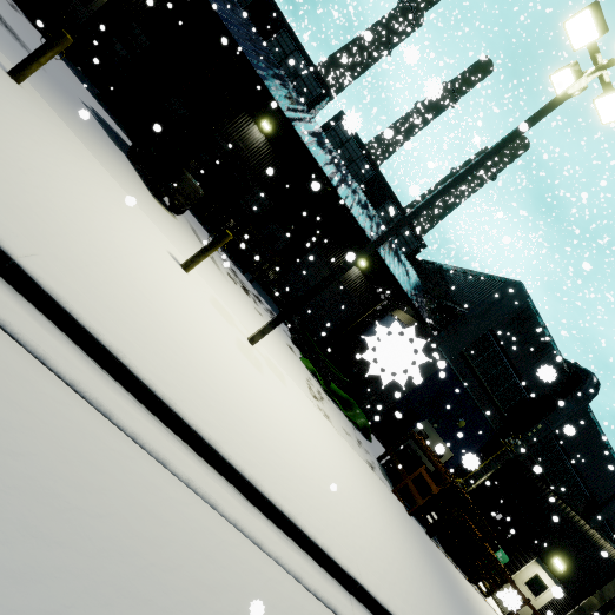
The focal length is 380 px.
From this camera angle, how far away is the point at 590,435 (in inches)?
804

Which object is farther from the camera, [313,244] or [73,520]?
[313,244]

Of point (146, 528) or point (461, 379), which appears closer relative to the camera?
point (146, 528)

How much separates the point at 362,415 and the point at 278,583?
11844 millimetres

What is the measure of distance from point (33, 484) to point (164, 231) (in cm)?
796

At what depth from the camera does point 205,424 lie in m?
3.86

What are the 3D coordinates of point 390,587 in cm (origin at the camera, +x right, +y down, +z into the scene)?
(122, 406, 523)

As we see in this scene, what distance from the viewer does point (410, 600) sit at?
18.3 feet

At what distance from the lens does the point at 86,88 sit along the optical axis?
14925 millimetres

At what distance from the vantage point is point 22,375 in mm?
2793

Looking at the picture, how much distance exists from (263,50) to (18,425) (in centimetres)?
2149

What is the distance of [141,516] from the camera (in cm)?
276

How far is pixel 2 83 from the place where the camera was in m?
6.17

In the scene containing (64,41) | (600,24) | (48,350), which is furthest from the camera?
(600,24)

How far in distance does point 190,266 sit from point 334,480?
16.2 feet

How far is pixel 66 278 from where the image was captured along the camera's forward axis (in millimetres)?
3598

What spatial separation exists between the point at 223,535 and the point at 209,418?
3.70 ft

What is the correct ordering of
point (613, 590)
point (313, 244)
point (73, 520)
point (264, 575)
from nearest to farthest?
1. point (73, 520)
2. point (264, 575)
3. point (613, 590)
4. point (313, 244)

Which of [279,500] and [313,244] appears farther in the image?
[313,244]

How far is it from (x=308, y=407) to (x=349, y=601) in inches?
186

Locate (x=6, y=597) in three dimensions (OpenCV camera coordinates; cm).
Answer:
(-138, 135, 177)

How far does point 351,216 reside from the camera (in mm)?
17175

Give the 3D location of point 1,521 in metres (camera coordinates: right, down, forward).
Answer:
(-1.56, 1.10, 1.99)
